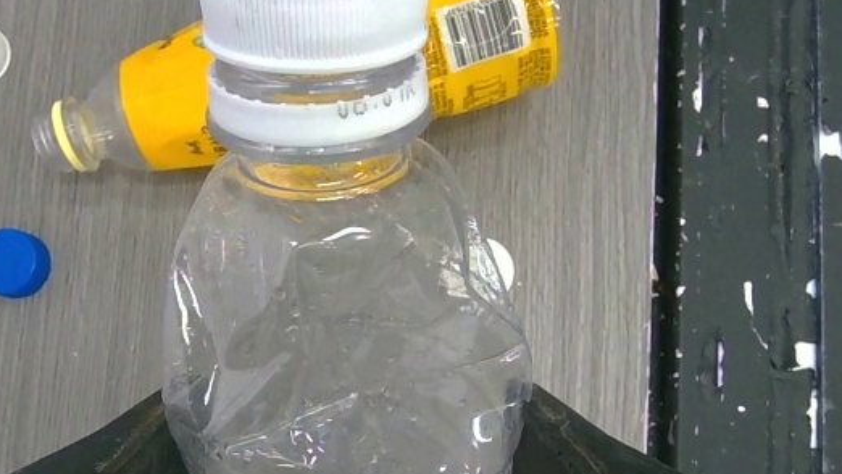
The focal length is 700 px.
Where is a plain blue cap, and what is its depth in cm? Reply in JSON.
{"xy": [10, 263], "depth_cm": 30.1}
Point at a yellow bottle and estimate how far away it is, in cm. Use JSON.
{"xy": [134, 126], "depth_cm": 27.2}
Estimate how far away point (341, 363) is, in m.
0.104
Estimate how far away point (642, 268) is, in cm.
30.4
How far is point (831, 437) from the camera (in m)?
0.289
